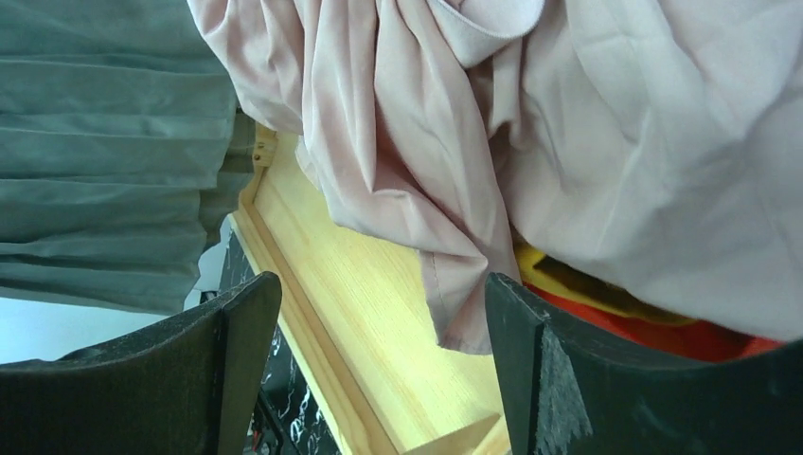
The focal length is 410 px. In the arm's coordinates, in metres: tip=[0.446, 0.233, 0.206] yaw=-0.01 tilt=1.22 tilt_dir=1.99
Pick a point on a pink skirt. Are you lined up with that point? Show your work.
Pink skirt: pixel (530, 142)
Where the gripper would land if it went straight down: (446, 281)
Gap right in the image ≈ 0.031 m
Gap up in the image ≈ 0.056 m
Image right, in the arm's axes = (cos(yaw), sin(yaw)) = (cos(-0.01), sin(-0.01)) = (1.000, -0.010)
Image up, in the arm's axes = (-sin(yaw), cos(yaw)) = (0.010, 1.000)
Move = gap right · image right + gap up · image up = 0.031 · (1.000, -0.010) + 0.056 · (0.010, 1.000) = (0.032, 0.056) m
Target = tip + move = (0.446, 0.233) + (0.032, 0.056) = (0.478, 0.289) m
Distance to move = √(0.032² + 0.056²) = 0.064 m
Lined up (within 0.02 m)? 0.064 ≥ 0.02, so no
